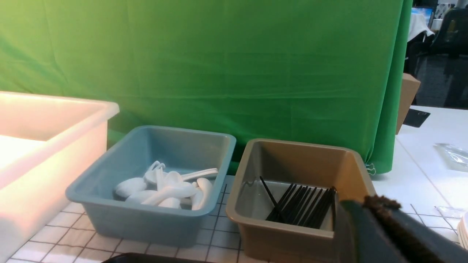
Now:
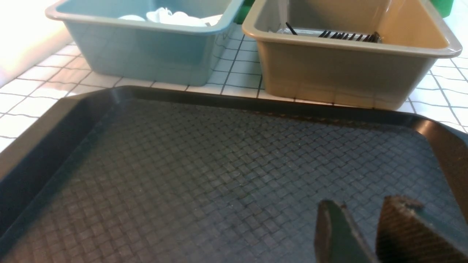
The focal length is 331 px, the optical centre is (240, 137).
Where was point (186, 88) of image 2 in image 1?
[177, 251]
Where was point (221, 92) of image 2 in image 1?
[207, 255]
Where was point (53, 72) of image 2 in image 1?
[62, 233]
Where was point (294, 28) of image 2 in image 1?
[266, 181]
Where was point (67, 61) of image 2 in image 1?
[73, 220]
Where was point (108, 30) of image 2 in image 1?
[117, 209]
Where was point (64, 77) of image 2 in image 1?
[72, 239]
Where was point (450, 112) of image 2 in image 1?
out of view
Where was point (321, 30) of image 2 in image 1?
[289, 183]
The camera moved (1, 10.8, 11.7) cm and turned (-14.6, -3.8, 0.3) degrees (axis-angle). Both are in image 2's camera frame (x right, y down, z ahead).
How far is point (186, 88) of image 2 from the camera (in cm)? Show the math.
In image 1: (177, 251)
Lens distortion: small
Without the rotation = (177, 251) rotated by (14.6, 3.8, -0.3) degrees = (203, 162)
Disparity in y = 162 − 88 = 74 px
Pixels from centre = 162 − 137 = 25 px
Depth = (focal length × move down − pixels from centre × move ahead) / disparity = (331 × 10.8 − 25 × 11.7) / 74 = (3574.8 − 292.5) / 74 = 3282.3 / 74 = 44.4 cm
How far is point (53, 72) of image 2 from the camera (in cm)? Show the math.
In image 1: (62, 233)
Lens distortion: small
Without the rotation = (62, 233) rotated by (14.6, 3.8, -0.3) degrees = (96, 145)
Disparity in y = 145 − 72 = 73 px
Pixels from centre = 145 − 137 = 8 px
Depth = (focal length × move down − pixels from centre × move ahead) / disparity = (331 × 10.8 − 8 × 11.7) / 73 = (3574.8 − 93.6) / 73 = 3481.2 / 73 = 47.7 cm
